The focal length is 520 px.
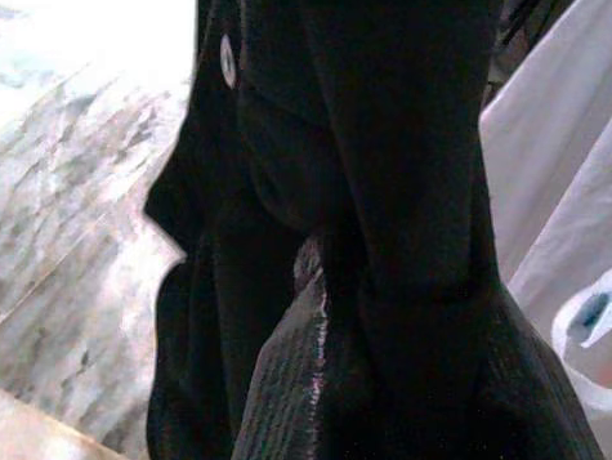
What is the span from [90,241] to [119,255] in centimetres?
5.9

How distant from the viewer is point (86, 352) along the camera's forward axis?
828 millimetres

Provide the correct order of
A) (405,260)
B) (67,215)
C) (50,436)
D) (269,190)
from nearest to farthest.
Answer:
(405,260)
(269,190)
(50,436)
(67,215)

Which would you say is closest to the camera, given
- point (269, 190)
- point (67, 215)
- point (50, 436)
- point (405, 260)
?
point (405, 260)

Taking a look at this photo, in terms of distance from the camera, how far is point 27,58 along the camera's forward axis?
1205mm

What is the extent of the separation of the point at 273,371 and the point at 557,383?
33 millimetres

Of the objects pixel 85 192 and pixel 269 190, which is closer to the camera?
pixel 269 190

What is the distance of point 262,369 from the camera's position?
65 mm

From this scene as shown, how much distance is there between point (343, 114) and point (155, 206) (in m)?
0.173

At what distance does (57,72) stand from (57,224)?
422 mm

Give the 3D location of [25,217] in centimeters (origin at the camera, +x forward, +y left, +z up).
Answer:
(96.1, 49.3, 2.3)

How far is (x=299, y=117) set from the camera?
7.8 centimetres

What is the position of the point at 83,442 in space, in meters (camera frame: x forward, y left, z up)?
(0.753, 0.309, -0.296)

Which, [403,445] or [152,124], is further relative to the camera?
[152,124]

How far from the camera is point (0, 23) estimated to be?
1270 mm

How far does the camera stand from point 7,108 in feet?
3.640

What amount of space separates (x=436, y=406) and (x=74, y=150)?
1117 mm

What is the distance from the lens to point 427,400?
6.0 cm

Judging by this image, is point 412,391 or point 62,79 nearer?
point 412,391

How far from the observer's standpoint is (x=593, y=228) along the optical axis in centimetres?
27.1

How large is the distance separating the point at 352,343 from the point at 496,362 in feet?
0.056

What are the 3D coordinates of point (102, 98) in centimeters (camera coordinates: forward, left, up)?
(115.1, 43.3, 28.2)

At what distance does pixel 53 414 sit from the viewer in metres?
0.772
